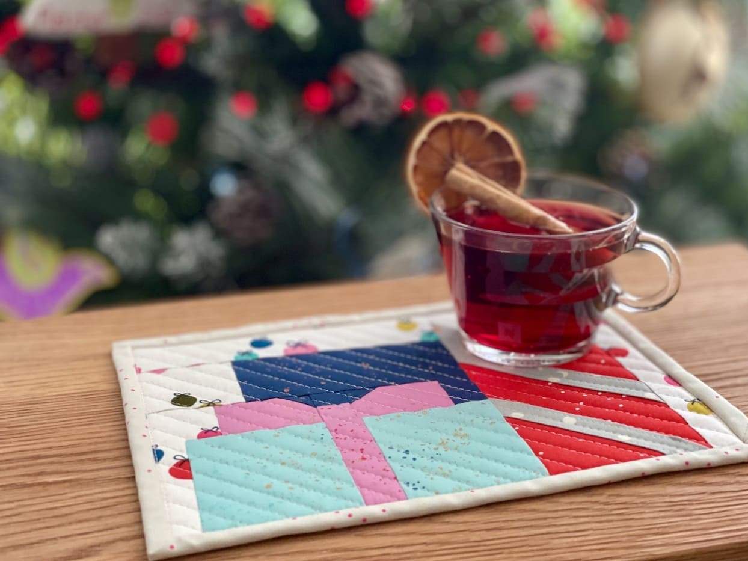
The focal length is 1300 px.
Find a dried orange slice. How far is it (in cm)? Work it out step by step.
Location: (463, 150)
Endpoints: (406, 162), (519, 149)
Size in pixels = √((519 - 406)² + (162 - 149)²) = 114 px
True size ≈ 5.1 cm
Depth = focal length × true size / size in pixels = 1300 × 5.1 / 114 = 58.2 cm
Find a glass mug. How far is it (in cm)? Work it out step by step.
Location: (545, 273)
Endpoints: (454, 304), (658, 237)
Size in pixels = √((658 - 454)² + (304 - 237)²) = 215 px
True size ≈ 9.1 cm
Depth = focal length × true size / size in pixels = 1300 × 9.1 / 215 = 55.0 cm
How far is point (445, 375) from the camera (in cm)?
55.0
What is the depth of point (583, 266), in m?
0.54
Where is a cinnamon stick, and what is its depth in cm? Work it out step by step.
Location: (502, 199)
Endpoints: (448, 172), (570, 231)
Size in pixels = √((570 - 448)² + (231 - 172)²) = 136 px
True size ≈ 6.0 cm
Depth = focal length × true size / size in pixels = 1300 × 6.0 / 136 = 57.4 cm
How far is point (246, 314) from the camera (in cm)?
61.5
